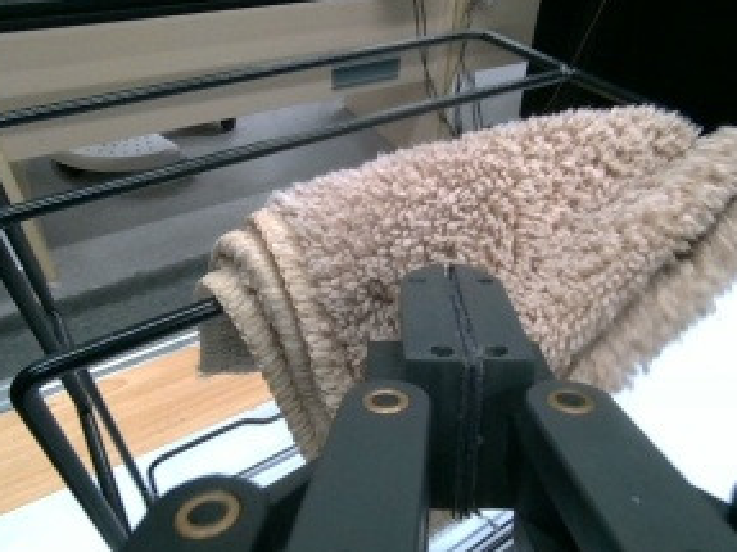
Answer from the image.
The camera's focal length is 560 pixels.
Find the real distance, not the image one, between pixel (314,98) and the folded beige towel located at (512,216). (in cm) Answer in a sentence.
The folded beige towel located at (512,216) lies at a distance from pixel (314,98) of about 145.3 centimeters.
From this vantage point, how far off is the folded beige towel located at (512,216), in cm? Answer in a sentence.
The camera sees the folded beige towel located at (512,216) at a depth of 13.7 centimeters.
Estimate the distance between the camera and pixel (399,68). (in cm) Tell me briefly.
Pixel (399,68) is at a depth of 159.2 centimeters.
nearer the camera? pixel (314,98) or pixel (445,242)
Answer in a sentence.
Measured from the camera, the closer of pixel (314,98) and pixel (445,242) is pixel (445,242).
Estimate depth: pixel (607,435). (in cm) Answer in a sentence.
Judging by eye, pixel (607,435) is 6.4 centimeters from the camera.
Would you say pixel (545,175) or pixel (240,55) is farther from the camera? Answer in a sentence.
Of pixel (545,175) and pixel (240,55), the camera is farther from pixel (240,55).
Tell me how far into the scene pixel (489,468) sits, measured from the camera. (in cm) Tell me briefly.
The distance between the lens and pixel (489,468) is 8.3 centimeters.
How far apart, point to point, are pixel (399,68) and pixel (607,435), in cm? Tell me briefly.
The distance separating pixel (399,68) and pixel (607,435) is roughly 164.8 centimeters.
